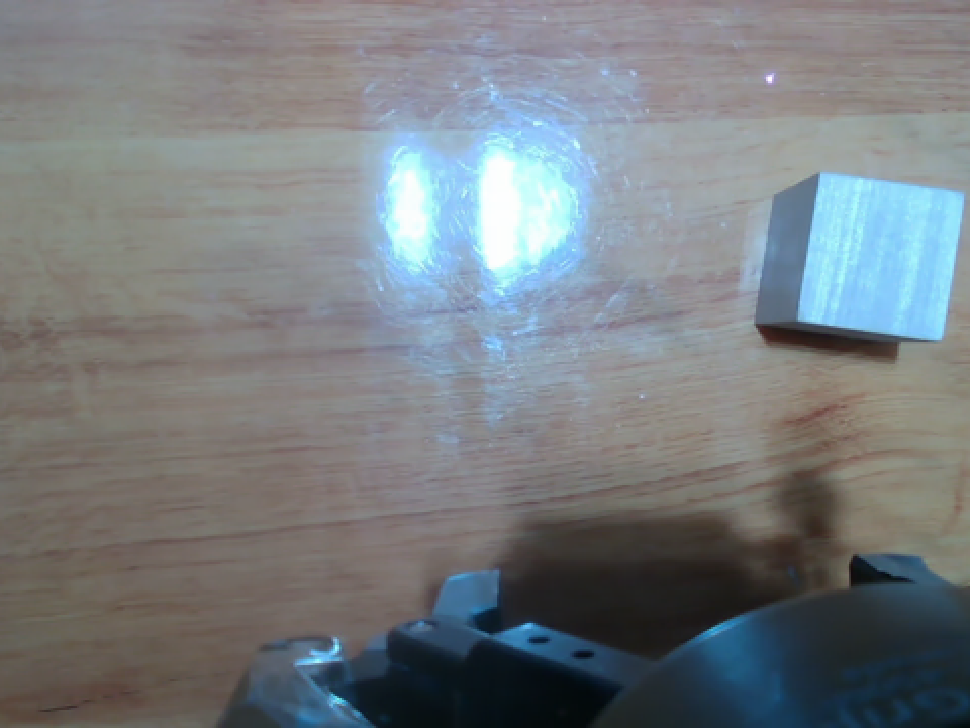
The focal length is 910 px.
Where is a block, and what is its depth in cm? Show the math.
Pixel: (863, 233)
Endpoints: (768, 244), (952, 271)
Span in pixels = sqrt((952 - 768)^2 + (271 - 244)^2) = 186 px
Physical span ≈ 7.6 cm
Depth = focal length * physical span / span in pixels = 910 * 7.6 / 186 = 37.2 cm
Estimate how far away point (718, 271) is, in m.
0.425
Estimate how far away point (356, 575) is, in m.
0.429
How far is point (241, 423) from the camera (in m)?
0.428
